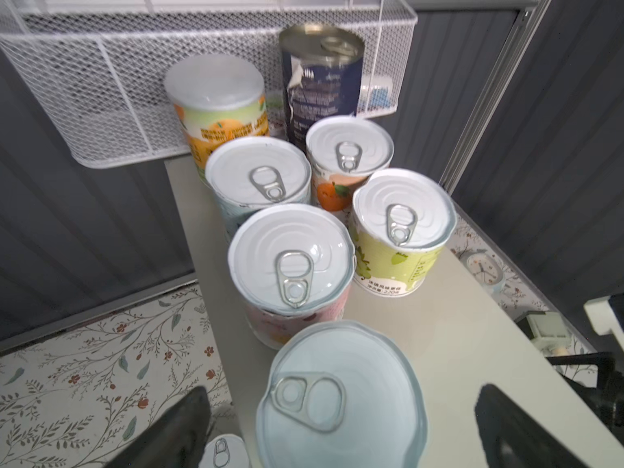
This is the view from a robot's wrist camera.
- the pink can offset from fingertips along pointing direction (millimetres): 75
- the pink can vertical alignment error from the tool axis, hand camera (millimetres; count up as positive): 4
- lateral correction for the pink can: left
